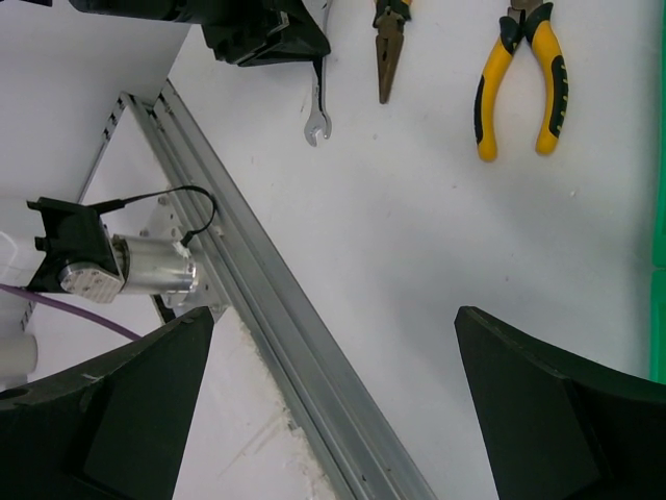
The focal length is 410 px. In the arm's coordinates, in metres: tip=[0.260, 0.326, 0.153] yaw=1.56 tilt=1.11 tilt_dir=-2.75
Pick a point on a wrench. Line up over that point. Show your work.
Wrench: pixel (317, 124)
Going straight down, the gripper lands at: (487, 310)
Offset right in the picture ~ -0.146 m
Offset up in the picture ~ 0.172 m
Picture right, in the arm's axes = (cos(yaw), sin(yaw)) = (cos(1.56), sin(1.56)) = (0.011, 1.000)
Picture up, in the arm's axes = (-sin(yaw), cos(yaw)) = (-1.000, 0.011)
Move = offset right * picture right + offset up * picture up = -0.146 * (0.011, 1.000) + 0.172 * (-1.000, 0.011) = (-0.174, -0.144) m
Goal = tip + move = (0.260, 0.326) + (-0.174, -0.144) = (0.086, 0.182) m
Length of the move = sqrt((-0.174)**2 + (-0.144)**2) = 0.226 m
Lined up to begin with (within 0.02 m)? 0.226 >= 0.02, so no
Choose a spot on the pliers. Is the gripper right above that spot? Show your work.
Pliers: pixel (528, 20)
Going straight down, the gripper lands at: (487, 310)
Offset right in the picture ~ 0.043 m
Offset up in the picture ~ 0.182 m
Picture right, in the arm's axes = (cos(yaw), sin(yaw)) = (cos(1.56), sin(1.56)) = (0.011, 1.000)
Picture up, in the arm's axes = (-sin(yaw), cos(yaw)) = (-1.000, 0.011)
Move = offset right * picture right + offset up * picture up = 0.043 * (0.011, 1.000) + 0.182 * (-1.000, 0.011) = (-0.182, 0.045) m
Goal = tip + move = (0.260, 0.326) + (-0.182, 0.045) = (0.078, 0.371) m
Length of the move = sqrt((-0.182)**2 + 0.045**2) = 0.187 m
Lined up (within 0.02 m)? 0.187 >= 0.02, so no
